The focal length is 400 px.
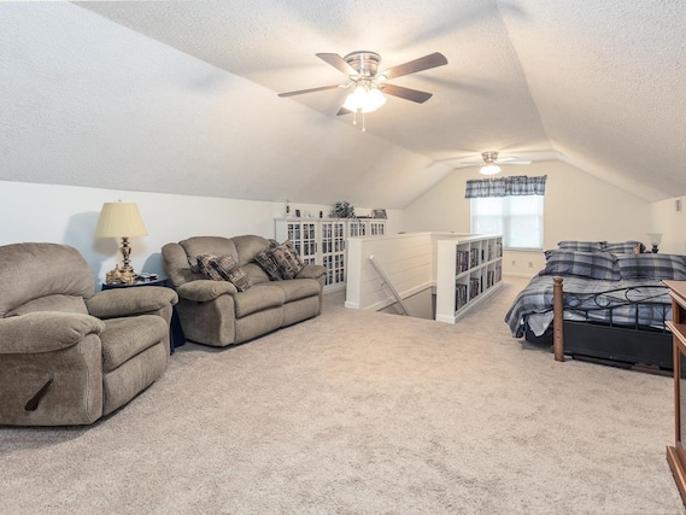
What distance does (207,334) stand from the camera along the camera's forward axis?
3.40 m

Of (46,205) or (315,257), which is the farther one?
(315,257)

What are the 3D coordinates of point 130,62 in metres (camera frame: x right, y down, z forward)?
(-1.45, -1.33, 2.69)

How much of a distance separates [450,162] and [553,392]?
17.9ft

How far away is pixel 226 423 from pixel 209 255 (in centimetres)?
204

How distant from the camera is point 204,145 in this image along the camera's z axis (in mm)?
3919

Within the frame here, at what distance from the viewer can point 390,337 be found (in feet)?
12.5

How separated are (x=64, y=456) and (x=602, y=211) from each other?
8.06 meters

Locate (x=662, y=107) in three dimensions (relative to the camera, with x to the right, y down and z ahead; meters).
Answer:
(1.78, -0.83, 2.25)

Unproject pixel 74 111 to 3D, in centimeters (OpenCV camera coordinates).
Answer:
(-196, -106, 287)

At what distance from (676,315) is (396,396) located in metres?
1.50

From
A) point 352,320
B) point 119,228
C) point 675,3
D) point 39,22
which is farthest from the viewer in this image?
point 352,320

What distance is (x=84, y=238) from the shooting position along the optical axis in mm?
3577

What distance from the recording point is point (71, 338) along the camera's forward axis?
1965mm

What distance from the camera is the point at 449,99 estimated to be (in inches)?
147

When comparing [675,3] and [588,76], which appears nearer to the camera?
[675,3]

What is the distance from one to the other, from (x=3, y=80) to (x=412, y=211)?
7.43m

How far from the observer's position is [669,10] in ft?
4.53

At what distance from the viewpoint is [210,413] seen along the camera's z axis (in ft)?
7.60

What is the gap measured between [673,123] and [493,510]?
2.38 m

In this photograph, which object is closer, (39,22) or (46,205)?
(39,22)

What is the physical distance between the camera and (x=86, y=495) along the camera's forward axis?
1.61 metres

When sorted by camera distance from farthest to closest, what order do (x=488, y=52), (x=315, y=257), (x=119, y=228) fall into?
(x=315, y=257), (x=119, y=228), (x=488, y=52)
